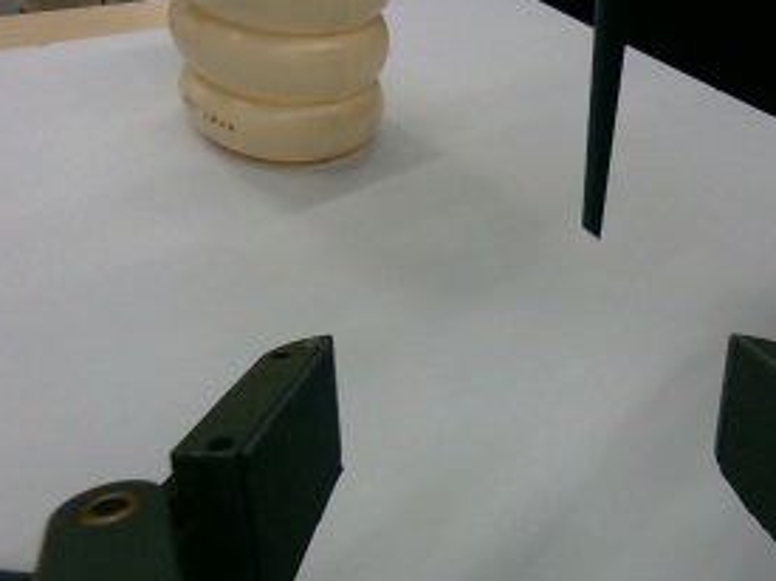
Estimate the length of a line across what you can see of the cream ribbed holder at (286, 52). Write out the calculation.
Physical span: about 9.4 cm
Opposite edges: (179, 78), (376, 78)
Span in the image = 376 - 179 = 197 px
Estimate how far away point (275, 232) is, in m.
0.273
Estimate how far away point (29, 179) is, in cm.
26.6
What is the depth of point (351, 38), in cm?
27.8
